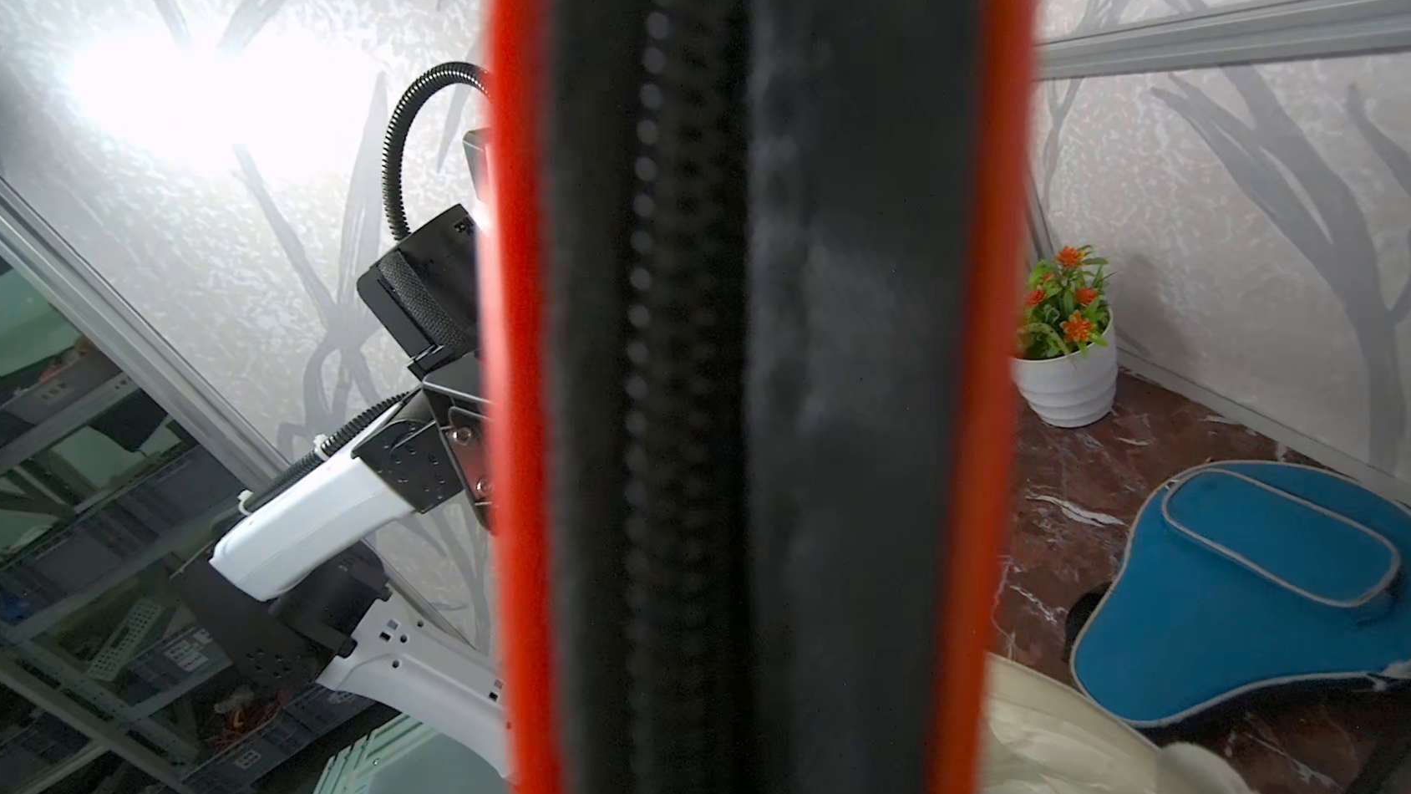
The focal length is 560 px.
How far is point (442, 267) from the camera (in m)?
0.289
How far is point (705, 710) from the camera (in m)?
0.063
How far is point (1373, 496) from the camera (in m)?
0.462
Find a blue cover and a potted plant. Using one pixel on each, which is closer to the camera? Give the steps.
Blue cover: at (1284, 577), depth ≈ 43.5 cm
Potted plant: at (1067, 368), depth ≈ 63.6 cm
Compare the depths: 43.5 < 63.6
Closer to the camera: blue cover
